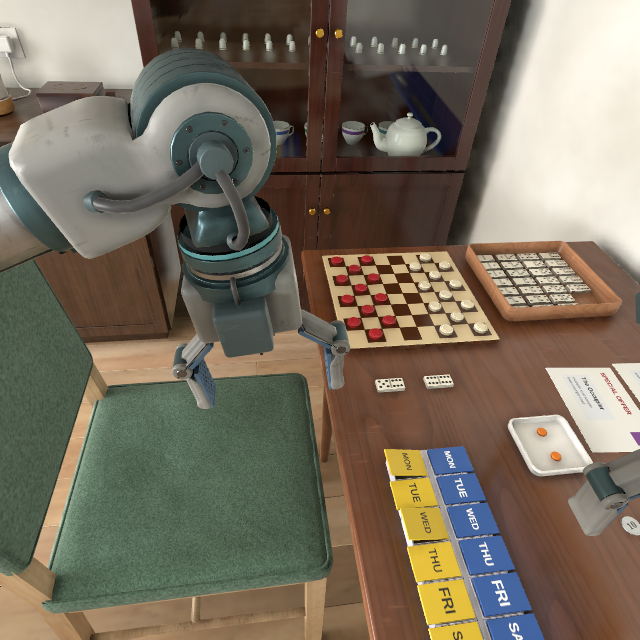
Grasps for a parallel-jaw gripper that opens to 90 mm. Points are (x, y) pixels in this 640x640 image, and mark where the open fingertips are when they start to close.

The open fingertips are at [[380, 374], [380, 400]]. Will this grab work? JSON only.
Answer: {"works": true}

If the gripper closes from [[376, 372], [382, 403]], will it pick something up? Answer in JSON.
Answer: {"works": true}

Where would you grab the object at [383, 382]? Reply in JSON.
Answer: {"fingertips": [[383, 376], [389, 397]]}

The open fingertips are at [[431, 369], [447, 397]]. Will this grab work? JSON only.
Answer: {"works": true}

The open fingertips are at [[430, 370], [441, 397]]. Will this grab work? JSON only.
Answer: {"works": true}

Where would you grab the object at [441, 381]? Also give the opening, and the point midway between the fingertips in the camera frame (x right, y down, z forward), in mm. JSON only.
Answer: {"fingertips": [[434, 372], [443, 393]], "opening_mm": 43, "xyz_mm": [191, 101, 736]}

